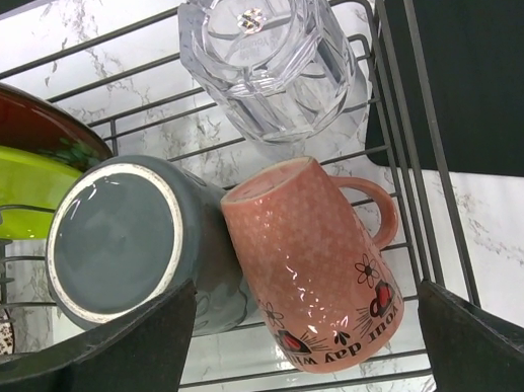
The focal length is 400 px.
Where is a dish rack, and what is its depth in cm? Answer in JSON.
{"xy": [381, 61], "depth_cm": 26.1}
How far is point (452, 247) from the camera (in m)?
0.242
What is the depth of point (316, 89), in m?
0.175
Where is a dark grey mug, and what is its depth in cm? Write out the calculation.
Location: (138, 228)
Edges: (48, 238), (232, 248)
Apparent size = √((232 - 48)² + (248 - 238)²) = 184 px
Actual size ≈ 8.4 cm
Distance = focal length × actual size / apparent size = 400 × 8.4 / 184 = 18.3 cm
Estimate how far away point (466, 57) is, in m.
0.253
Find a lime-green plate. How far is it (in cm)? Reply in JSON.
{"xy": [23, 177], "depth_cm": 20.7}
